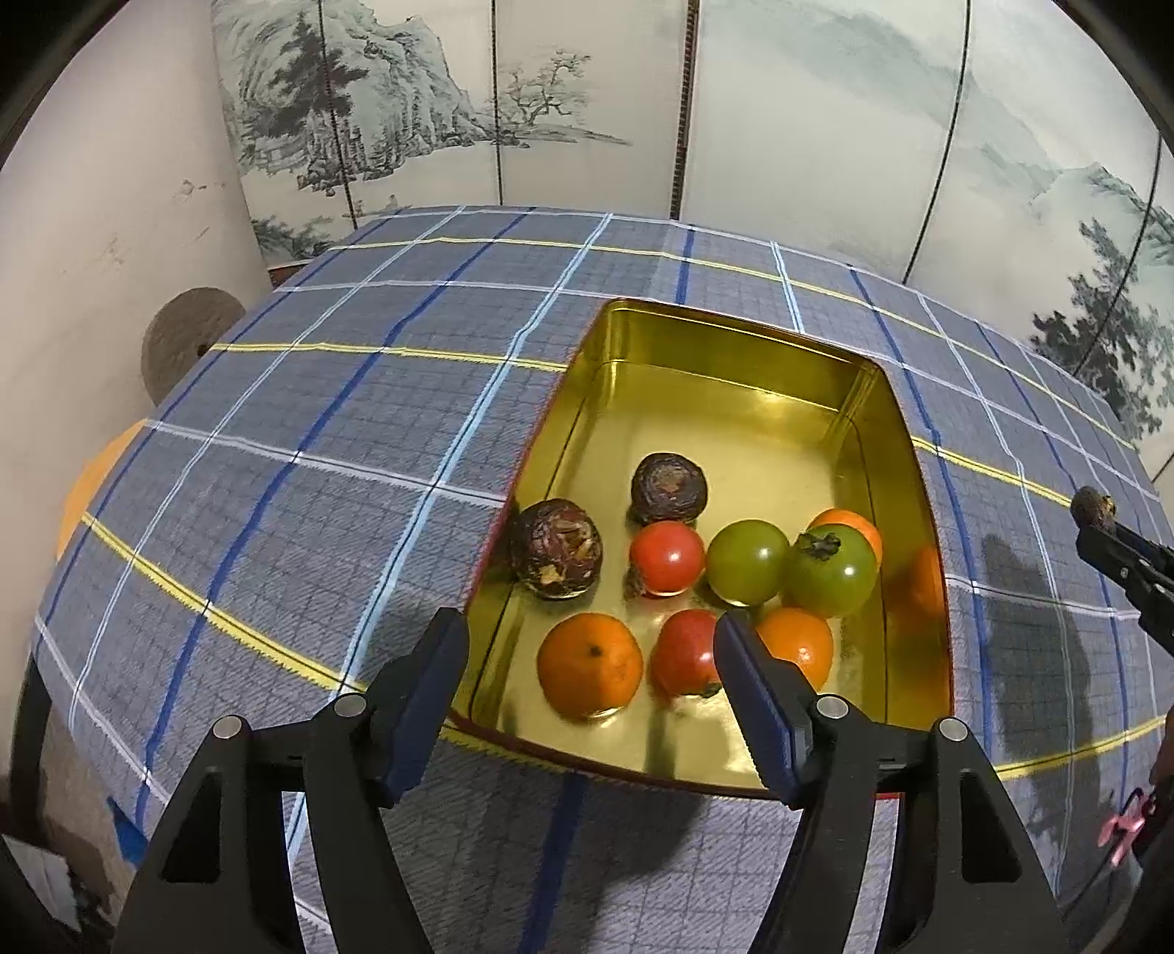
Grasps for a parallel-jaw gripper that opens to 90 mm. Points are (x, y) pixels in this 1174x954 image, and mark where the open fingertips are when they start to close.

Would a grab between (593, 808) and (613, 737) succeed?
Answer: Yes

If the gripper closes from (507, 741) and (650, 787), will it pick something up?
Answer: No

